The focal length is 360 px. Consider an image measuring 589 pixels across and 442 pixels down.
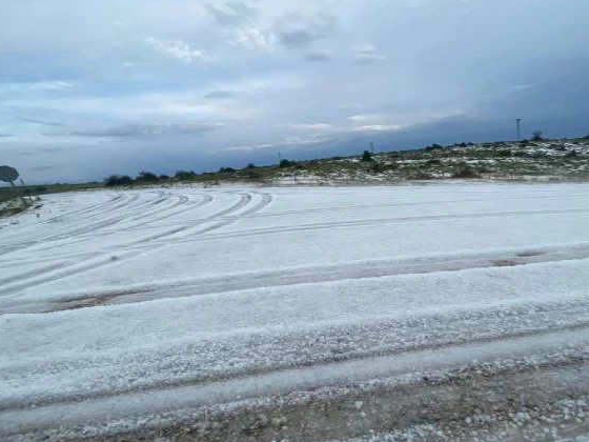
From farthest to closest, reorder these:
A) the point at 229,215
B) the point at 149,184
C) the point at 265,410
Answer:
the point at 149,184
the point at 229,215
the point at 265,410

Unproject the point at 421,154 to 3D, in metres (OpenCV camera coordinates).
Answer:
(13.27, -6.95, 36.91)

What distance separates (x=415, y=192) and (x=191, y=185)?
16.1 metres

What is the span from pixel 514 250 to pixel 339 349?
12.0 ft

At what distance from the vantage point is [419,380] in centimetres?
245

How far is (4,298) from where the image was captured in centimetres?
475

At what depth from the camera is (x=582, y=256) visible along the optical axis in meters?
4.66

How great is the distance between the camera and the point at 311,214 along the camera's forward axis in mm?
9470

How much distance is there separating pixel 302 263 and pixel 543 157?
25466mm

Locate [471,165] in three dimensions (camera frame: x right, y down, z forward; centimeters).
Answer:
(1085, -337, 2148)

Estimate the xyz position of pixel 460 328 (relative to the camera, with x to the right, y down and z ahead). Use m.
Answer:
(1.45, 0.94, 3.05)

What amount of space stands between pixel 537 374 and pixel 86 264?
6.37m

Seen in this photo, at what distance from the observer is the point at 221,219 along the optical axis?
32.1 feet

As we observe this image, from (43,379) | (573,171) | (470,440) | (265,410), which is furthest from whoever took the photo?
(573,171)

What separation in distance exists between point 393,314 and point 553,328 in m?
1.32

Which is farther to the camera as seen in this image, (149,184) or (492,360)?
(149,184)

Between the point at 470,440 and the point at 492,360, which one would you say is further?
the point at 492,360

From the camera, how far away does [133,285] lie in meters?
4.82

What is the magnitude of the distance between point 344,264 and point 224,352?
2434mm

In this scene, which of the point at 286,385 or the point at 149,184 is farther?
the point at 149,184

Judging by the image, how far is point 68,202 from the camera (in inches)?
798

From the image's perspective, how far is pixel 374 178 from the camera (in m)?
19.0

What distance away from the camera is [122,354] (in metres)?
3.08
